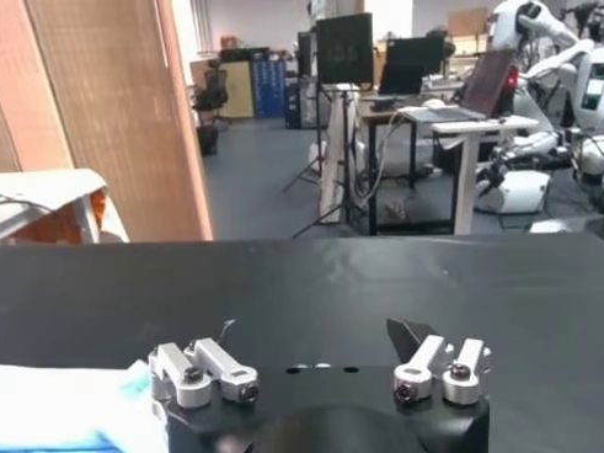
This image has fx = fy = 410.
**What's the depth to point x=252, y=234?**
2.83 m.

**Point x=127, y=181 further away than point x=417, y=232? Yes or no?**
No.

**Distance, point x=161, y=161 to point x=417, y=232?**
1.63 m.

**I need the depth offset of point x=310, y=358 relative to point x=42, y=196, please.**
-0.65 m.

